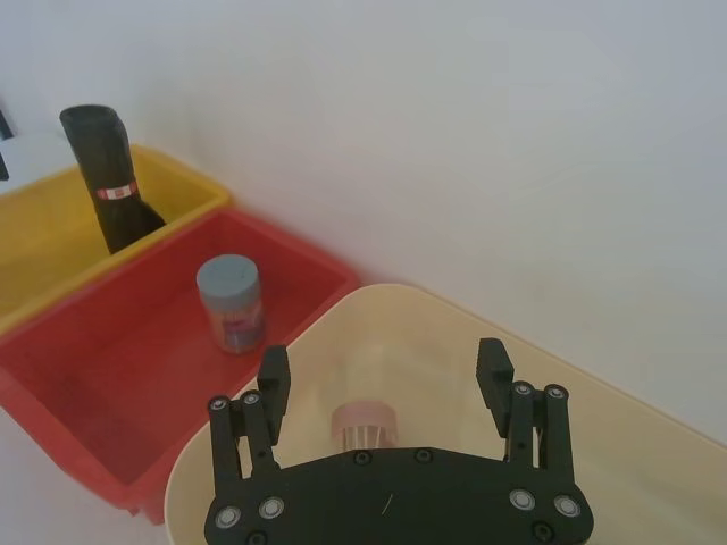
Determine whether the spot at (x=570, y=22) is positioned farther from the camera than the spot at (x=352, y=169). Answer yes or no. No
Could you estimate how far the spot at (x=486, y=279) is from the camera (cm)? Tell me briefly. Approximately 33.7 cm.
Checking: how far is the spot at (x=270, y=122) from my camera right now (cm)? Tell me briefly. Its depth is about 39.1 cm.
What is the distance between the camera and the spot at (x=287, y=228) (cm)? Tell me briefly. The spot at (x=287, y=228) sits about 45.4 cm away.
